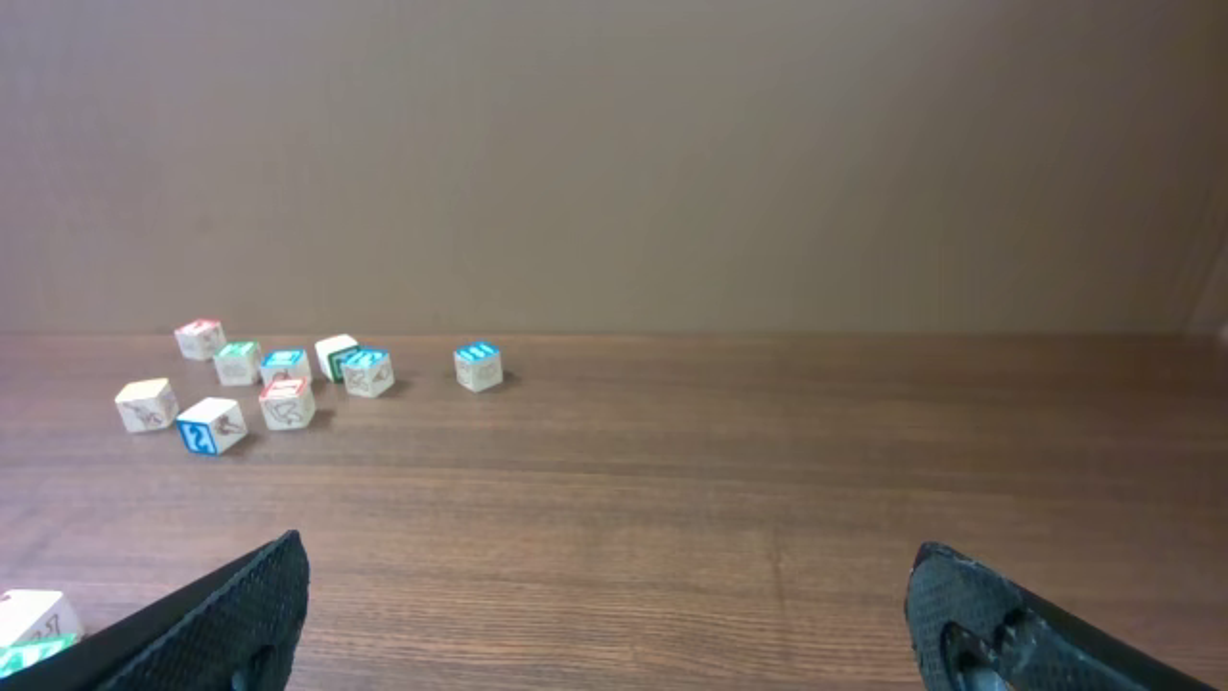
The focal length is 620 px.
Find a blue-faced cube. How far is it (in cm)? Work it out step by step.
Pixel: (212, 423)
Opposite edges: (199, 401), (223, 449)
Size in the image = sqrt((223 - 199)^2 + (449 - 401)^2) = 54 px
Actual size ≈ 4.1 cm
Depth = focal length * actual size / size in the image = 620 * 4.1 / 54 = 47.1 cm
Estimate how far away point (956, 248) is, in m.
0.58
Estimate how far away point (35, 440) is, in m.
0.48
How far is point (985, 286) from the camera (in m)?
0.60
